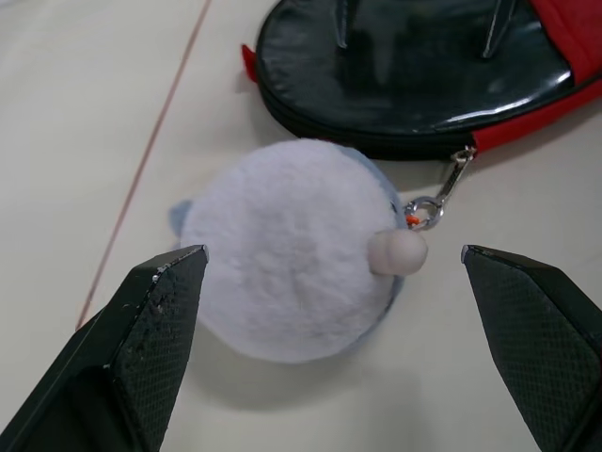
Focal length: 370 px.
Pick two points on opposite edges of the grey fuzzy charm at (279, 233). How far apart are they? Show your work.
Actual size: about 7.8 cm
Edge pixels: (224, 172), (369, 332)
Size in pixels = sqrt((369 - 224)^2 + (332 - 172)^2) = 216 px
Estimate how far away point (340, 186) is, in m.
0.125
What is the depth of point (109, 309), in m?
0.065
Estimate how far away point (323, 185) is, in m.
0.125
